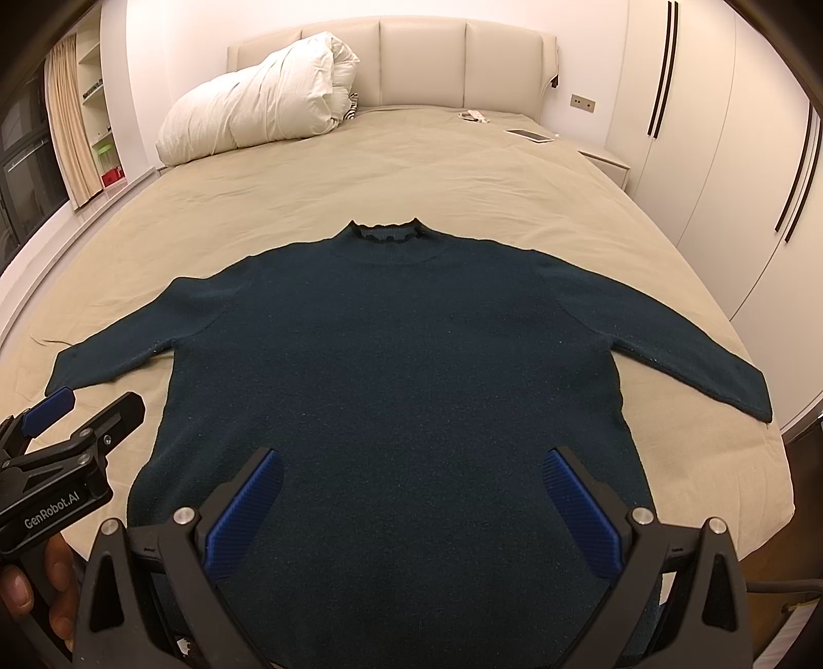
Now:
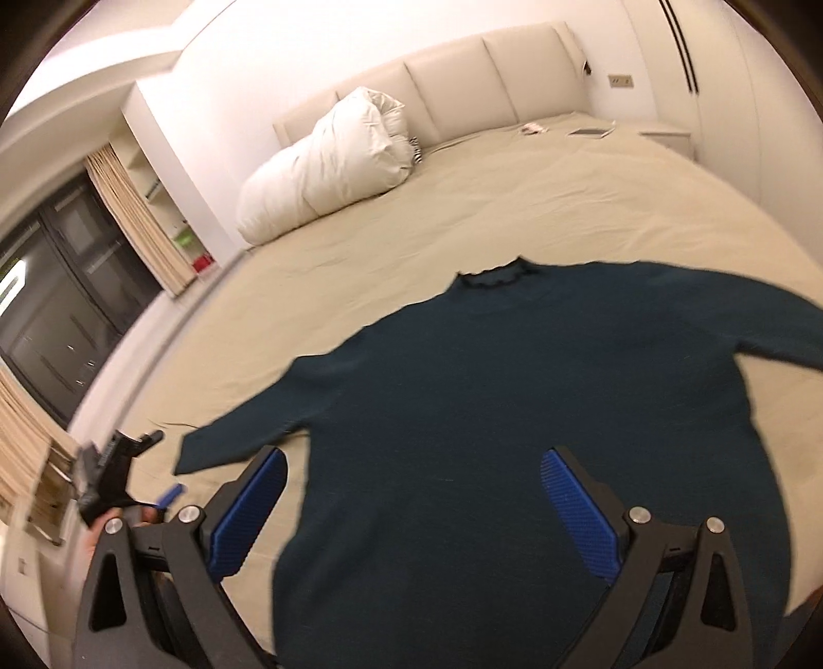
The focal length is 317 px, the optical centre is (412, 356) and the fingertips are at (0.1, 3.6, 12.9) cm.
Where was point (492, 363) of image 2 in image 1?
[364, 309]
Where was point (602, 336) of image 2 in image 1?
[479, 306]
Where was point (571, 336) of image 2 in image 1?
[448, 299]
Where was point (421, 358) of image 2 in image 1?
[296, 293]
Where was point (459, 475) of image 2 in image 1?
[318, 412]
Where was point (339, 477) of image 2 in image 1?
[198, 402]
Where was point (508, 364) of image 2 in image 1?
[380, 313]
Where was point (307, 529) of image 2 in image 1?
[163, 454]
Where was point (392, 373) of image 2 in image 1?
[266, 304]
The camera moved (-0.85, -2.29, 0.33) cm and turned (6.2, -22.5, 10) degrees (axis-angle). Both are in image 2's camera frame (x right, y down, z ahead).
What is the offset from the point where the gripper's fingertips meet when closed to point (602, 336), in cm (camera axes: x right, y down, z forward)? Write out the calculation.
Match in image 1: (479, 306)
Lens distortion: significant, but it mostly cancels in the depth
Corrected for the turn = (479, 306) rotated by (-6.2, 22.5, -10) degrees = (617, 311)
Parallax in y = 311 - 336 = -25 px
Pixels from centre = 311 - 356 = -45 px
Depth = (focal length * move down - pixels from centre * move ahead) / parallax = (317 * (-2.29) - (-45) * 0.33) / (-25) = (-725.93 - (-14.85)) / (-25) = -711.08 / (-25) = 28.4 cm
Right of the camera: about 19.6 cm
Down from the camera: about -2.1 cm
From the fingertips = (right, down, depth) - fingertips = (19.6, -2.1, 28.4) - (0.1, 3.6, 12.9) = (19.5, -5.7, 15.5) cm
Between the fingers? no
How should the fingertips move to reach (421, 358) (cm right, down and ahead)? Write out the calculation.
Match in image 1: (296, 293)
Lens distortion: too large to triangulate
Depth by eye: about 36.9 cm
Right of the camera = (x - centre x) * depth / focal length = (421 - 412) * 36.9 / 317 = 1.0 cm
Down from the camera = (y - centre y) * depth / focal length = (358 - 356) * 36.9 / 317 = 0.2 cm
From the fingertips = (right, down, depth) - fingertips = (1.0, 0.2, 36.9) - (0.1, 3.6, 12.9) = (0.9, -3.4, 24.0) cm
Between the fingers? no
